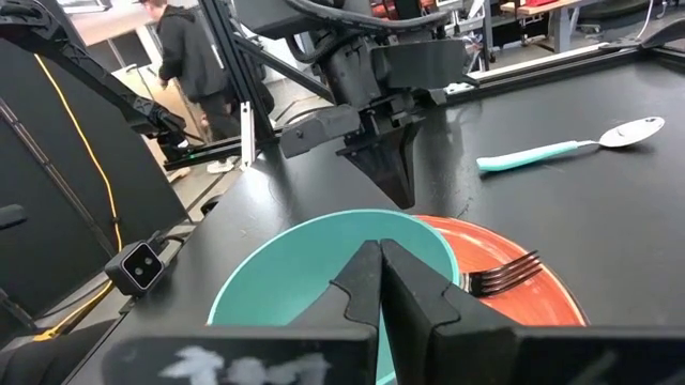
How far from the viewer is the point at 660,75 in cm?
51.0

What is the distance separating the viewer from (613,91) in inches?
20.05

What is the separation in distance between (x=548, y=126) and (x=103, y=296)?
7.028 ft

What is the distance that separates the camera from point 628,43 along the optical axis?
0.615 m

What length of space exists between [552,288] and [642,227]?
12.4cm

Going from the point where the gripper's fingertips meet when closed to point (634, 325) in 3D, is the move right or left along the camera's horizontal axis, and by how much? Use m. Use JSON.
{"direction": "right", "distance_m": 0.169}

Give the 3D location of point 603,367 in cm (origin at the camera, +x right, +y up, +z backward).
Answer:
(2.6, -1.8, -3.5)

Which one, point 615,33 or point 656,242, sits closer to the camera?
point 656,242

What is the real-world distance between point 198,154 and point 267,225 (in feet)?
1.461

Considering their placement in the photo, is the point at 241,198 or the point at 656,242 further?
the point at 241,198

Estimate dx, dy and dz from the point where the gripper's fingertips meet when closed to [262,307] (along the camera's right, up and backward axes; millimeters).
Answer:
(-67, -60, -132)

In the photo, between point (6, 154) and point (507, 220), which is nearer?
point (507, 220)

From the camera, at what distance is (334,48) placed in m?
0.269

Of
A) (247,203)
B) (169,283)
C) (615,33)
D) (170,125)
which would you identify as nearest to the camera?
(169,283)

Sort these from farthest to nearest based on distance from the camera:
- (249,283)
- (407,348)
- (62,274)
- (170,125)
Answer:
(62,274) → (170,125) → (249,283) → (407,348)

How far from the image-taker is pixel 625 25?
105.32 inches

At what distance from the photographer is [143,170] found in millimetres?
2188

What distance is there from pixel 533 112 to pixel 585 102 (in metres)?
0.071

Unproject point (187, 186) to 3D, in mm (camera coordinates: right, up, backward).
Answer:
(-1388, 69, -3072)

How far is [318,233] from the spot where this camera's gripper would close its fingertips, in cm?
16.9

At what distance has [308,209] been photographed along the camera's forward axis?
1.522ft

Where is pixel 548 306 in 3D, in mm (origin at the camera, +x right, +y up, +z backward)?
(127, -70, -213)

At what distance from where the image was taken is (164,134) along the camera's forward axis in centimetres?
76.1

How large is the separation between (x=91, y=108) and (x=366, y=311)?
242.0cm

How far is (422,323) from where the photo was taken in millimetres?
63

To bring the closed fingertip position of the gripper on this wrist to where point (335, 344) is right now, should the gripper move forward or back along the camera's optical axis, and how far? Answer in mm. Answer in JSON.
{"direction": "back", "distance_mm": 74}

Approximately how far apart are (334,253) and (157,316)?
21.4 centimetres
